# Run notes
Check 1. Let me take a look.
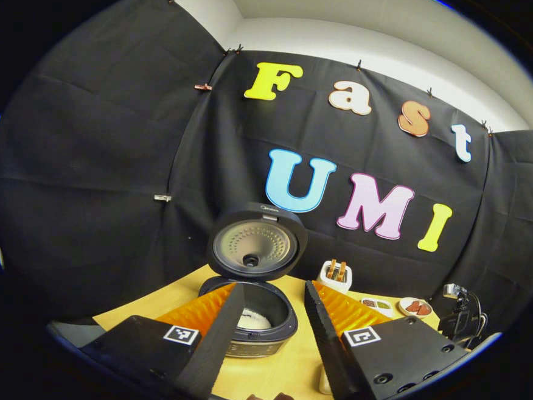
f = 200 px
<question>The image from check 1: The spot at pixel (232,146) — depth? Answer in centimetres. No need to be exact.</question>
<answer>96 cm.</answer>
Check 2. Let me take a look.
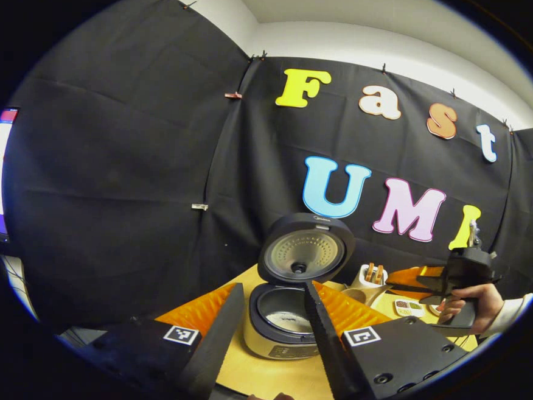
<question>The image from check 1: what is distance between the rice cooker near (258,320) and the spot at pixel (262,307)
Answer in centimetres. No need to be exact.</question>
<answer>5 cm.</answer>
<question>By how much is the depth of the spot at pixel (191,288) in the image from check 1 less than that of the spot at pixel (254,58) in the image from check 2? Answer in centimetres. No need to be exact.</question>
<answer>43 cm.</answer>
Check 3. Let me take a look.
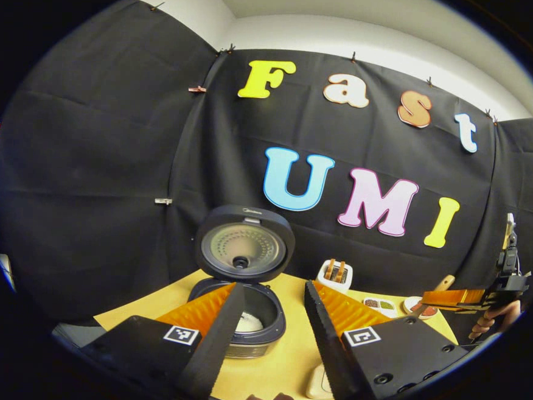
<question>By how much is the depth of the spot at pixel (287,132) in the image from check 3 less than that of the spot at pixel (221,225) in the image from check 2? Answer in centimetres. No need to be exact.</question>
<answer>16 cm.</answer>
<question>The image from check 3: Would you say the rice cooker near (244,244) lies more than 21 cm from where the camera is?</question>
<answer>Yes.</answer>
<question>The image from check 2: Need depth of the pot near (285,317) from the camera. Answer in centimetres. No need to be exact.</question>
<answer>46 cm.</answer>
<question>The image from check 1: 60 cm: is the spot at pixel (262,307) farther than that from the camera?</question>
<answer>No.</answer>
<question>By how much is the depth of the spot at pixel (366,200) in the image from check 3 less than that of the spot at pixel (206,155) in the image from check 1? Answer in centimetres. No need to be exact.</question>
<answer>18 cm.</answer>
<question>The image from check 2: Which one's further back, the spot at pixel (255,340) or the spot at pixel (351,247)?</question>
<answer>The spot at pixel (351,247).</answer>
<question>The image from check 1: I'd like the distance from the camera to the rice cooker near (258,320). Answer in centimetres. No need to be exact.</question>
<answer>43 cm.</answer>
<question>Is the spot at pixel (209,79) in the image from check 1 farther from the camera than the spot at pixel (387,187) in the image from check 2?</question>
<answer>Yes.</answer>
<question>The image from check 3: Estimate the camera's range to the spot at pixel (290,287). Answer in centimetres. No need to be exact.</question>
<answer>76 cm.</answer>
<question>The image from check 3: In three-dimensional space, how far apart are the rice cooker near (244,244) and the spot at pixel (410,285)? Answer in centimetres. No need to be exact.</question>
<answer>94 cm.</answer>
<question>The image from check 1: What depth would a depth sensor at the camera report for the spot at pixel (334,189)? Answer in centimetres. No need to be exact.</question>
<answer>89 cm.</answer>
